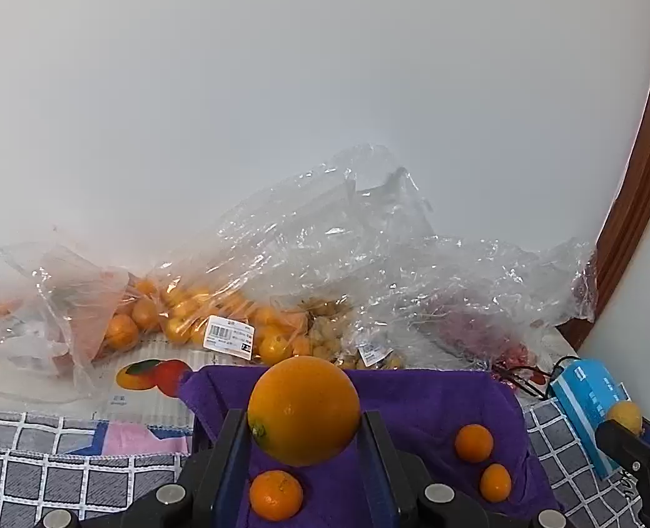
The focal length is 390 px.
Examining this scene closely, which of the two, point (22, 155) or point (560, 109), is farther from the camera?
point (560, 109)

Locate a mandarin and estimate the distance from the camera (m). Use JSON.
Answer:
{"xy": [276, 494], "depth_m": 0.246}

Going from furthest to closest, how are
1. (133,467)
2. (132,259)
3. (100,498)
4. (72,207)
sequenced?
(132,259) > (72,207) > (133,467) > (100,498)

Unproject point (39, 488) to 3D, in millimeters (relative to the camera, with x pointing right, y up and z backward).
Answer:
(-240, -178, -214)

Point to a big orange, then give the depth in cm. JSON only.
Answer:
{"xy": [304, 411], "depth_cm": 10.0}

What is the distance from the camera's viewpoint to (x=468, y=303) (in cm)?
38.8

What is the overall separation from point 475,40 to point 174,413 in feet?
1.722

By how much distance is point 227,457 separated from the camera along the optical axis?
0.083m

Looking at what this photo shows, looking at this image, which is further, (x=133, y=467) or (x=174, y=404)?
(x=174, y=404)

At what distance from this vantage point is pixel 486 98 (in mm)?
422

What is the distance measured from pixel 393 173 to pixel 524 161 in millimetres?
203

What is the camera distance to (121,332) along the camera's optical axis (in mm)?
364

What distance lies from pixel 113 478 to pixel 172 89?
14.72 inches

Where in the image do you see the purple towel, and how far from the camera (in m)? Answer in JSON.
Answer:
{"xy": [410, 402], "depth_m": 0.380}

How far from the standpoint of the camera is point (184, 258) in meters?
0.396

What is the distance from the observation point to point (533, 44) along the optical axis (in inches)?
15.28

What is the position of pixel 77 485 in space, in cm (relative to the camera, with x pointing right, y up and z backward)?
(-20.6, -17.5, -23.0)

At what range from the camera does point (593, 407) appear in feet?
1.204

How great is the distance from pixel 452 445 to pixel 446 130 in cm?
35.9

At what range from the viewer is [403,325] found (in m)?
0.400
